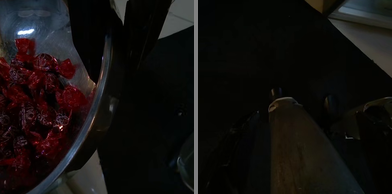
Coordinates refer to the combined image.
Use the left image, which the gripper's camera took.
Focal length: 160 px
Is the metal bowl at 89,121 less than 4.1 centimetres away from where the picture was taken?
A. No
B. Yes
A
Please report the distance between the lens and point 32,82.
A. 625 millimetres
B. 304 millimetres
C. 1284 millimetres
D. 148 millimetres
D
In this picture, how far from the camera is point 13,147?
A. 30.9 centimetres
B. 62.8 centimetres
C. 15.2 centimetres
C
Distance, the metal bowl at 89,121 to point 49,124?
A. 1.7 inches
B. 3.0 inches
B
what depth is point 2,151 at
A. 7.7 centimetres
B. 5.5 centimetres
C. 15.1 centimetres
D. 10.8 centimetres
C
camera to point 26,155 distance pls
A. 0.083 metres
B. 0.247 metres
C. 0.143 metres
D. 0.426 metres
C
